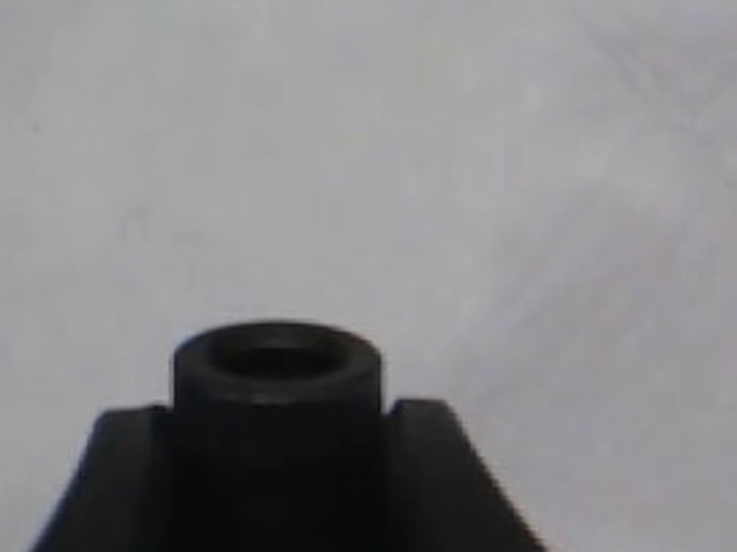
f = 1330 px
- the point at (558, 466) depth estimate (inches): 13.1
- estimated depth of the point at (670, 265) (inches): 13.2
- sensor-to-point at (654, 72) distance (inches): 13.0
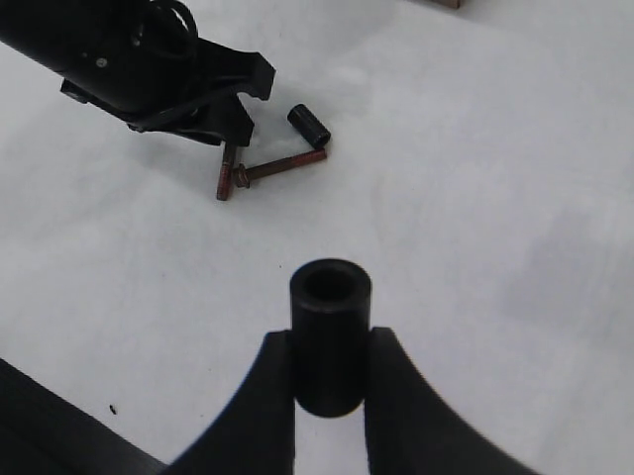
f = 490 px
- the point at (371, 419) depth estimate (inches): 3.6
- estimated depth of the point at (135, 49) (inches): 10.2
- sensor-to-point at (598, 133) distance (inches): 13.6
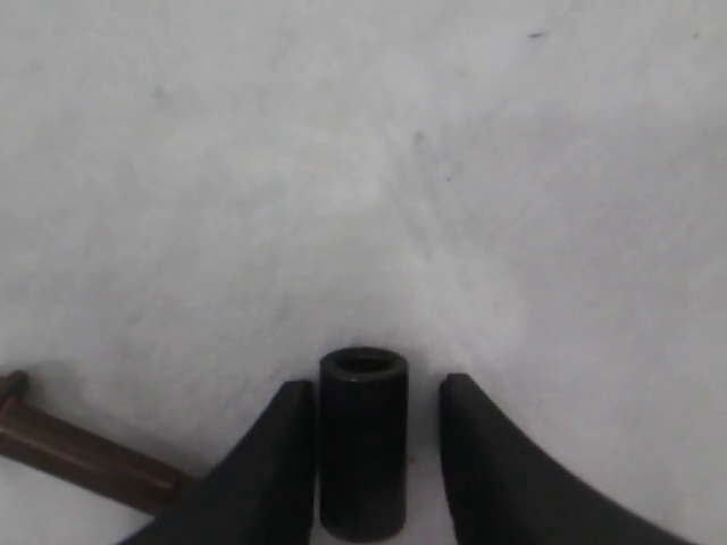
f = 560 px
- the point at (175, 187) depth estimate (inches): 4.3
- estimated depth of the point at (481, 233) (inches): 4.6
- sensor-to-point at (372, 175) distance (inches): 4.4
